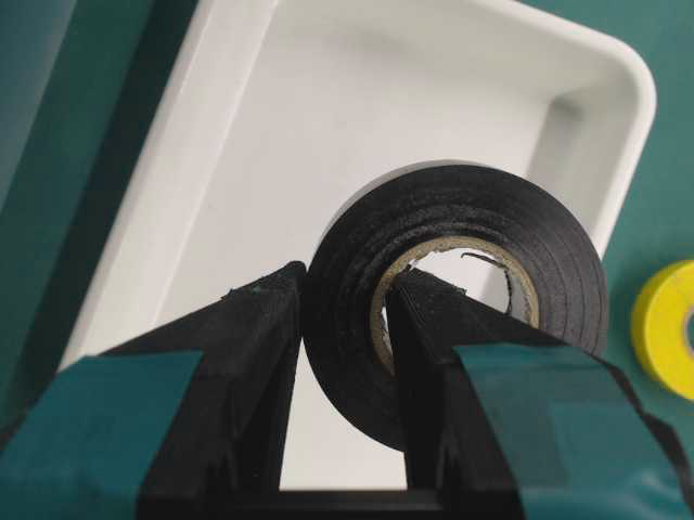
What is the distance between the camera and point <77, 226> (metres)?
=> 0.373 metres
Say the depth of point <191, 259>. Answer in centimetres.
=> 37.2 centimetres
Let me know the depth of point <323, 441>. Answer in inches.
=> 14.5 inches
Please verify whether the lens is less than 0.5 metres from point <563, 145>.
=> Yes
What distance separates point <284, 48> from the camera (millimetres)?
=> 375 millimetres
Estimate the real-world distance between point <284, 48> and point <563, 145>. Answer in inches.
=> 6.3 inches
